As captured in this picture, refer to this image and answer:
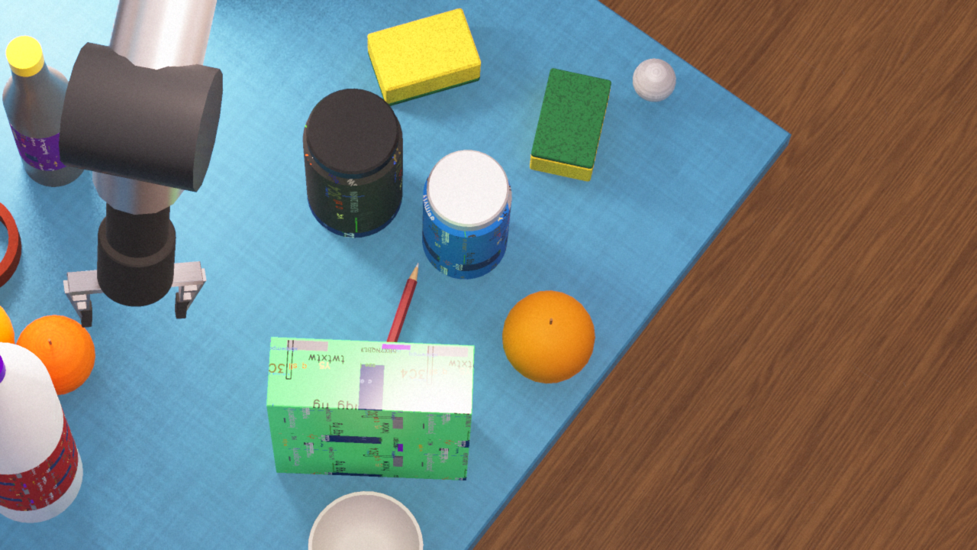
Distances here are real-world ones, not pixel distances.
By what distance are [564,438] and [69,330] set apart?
102.6cm

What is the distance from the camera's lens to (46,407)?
89.29 inches

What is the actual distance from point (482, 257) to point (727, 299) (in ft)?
3.228

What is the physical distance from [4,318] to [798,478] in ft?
3.971

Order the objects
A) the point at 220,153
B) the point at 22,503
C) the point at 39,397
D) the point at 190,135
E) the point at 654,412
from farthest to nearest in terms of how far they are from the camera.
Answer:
1. the point at 654,412
2. the point at 220,153
3. the point at 22,503
4. the point at 39,397
5. the point at 190,135

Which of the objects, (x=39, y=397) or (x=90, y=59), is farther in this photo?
(x=39, y=397)

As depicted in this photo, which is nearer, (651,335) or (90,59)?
(90,59)

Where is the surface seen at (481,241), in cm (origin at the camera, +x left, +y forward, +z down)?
(0.6, 247.5, -2.9)

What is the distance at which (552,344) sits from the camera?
2472 mm

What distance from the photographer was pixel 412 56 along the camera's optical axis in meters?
2.595

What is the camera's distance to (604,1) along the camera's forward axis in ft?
11.744

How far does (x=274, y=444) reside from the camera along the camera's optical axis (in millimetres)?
2416

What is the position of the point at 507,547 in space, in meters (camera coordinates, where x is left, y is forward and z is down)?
(-0.023, 3.339, 0.319)

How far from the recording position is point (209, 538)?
2479mm

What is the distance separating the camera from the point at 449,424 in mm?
2343

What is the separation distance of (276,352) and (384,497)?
0.682 feet

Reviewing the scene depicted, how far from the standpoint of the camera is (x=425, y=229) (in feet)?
8.235
